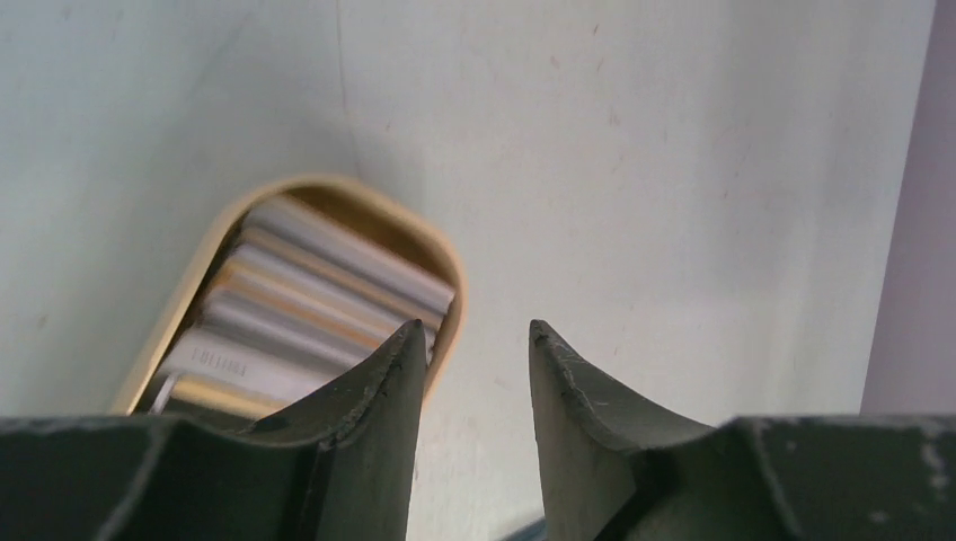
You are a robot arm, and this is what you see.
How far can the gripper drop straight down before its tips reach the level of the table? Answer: About 94 mm.
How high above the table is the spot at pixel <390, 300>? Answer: About 42 mm.
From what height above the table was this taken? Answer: About 215 mm.
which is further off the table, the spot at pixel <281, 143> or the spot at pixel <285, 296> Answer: The spot at pixel <285, 296>.
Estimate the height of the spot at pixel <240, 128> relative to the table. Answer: About 0 mm.
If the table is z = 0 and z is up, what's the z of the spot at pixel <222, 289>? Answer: About 41 mm.
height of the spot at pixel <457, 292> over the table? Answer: About 42 mm.
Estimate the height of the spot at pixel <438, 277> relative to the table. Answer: About 40 mm.
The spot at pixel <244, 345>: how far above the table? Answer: About 41 mm.
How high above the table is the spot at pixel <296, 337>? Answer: About 42 mm.
